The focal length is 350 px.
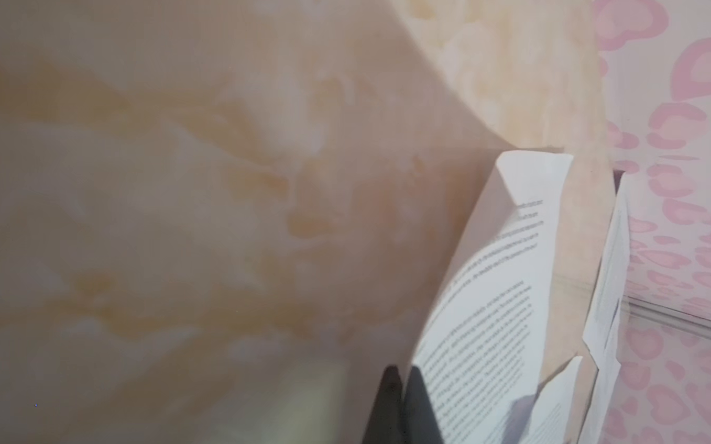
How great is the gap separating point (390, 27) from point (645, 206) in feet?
1.79

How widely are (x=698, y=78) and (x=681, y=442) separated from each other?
789 mm

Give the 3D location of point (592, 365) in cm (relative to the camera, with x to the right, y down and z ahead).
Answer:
(32.0, 17.9, 45.5)

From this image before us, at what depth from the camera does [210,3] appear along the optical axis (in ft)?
0.21

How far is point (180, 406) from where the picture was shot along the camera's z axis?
0.08m

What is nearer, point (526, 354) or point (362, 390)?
point (362, 390)

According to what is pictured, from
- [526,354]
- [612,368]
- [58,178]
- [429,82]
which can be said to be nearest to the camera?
[58,178]

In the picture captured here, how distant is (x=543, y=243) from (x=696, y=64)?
214 mm

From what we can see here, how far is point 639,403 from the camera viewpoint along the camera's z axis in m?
0.75

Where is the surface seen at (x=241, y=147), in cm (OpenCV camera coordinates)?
(-2.2, -1.4, 7.3)

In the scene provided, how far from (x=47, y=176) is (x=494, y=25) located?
5.62 inches

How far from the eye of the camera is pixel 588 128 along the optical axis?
26.1 centimetres

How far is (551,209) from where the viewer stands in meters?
0.22

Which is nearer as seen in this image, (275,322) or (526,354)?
(275,322)

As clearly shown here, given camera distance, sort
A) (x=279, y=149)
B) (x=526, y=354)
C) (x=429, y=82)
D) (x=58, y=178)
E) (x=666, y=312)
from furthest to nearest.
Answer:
1. (x=666, y=312)
2. (x=526, y=354)
3. (x=429, y=82)
4. (x=279, y=149)
5. (x=58, y=178)

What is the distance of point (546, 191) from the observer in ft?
0.69

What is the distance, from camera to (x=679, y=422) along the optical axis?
70.2cm

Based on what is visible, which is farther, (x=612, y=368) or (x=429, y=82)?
(x=612, y=368)

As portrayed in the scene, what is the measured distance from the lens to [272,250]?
0.08 meters

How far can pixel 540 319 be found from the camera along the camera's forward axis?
0.24 m

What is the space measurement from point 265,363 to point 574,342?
365 mm

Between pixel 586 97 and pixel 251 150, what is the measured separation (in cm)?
26.9

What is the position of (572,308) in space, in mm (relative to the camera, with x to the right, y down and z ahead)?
(206, 76, 318)
